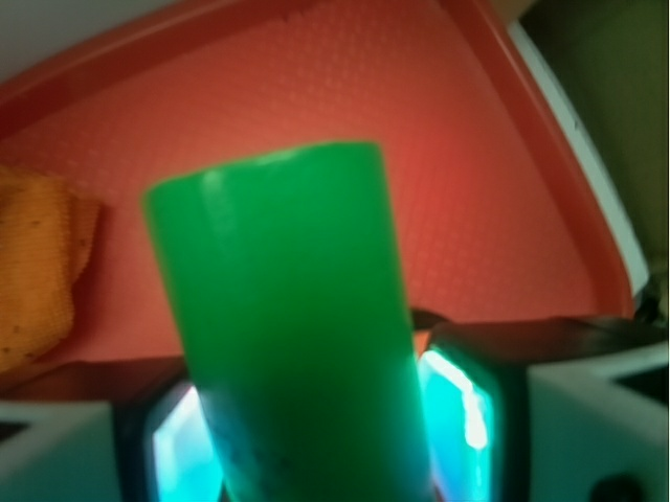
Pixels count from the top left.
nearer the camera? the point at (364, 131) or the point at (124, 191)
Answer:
The point at (124, 191).
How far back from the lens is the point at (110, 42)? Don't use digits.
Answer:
Seven inches.
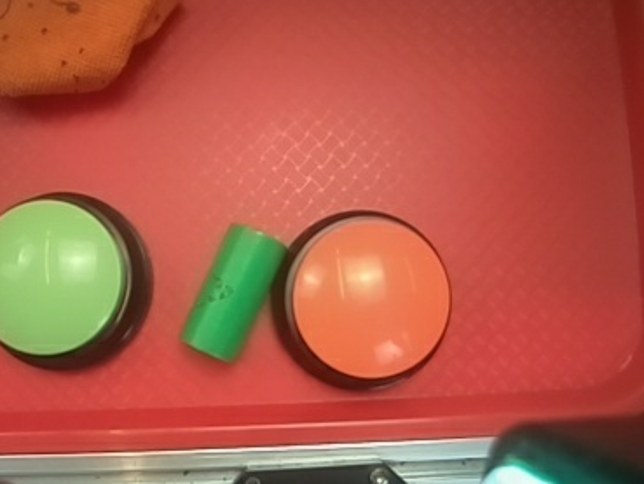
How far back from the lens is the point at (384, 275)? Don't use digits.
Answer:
Ten inches.
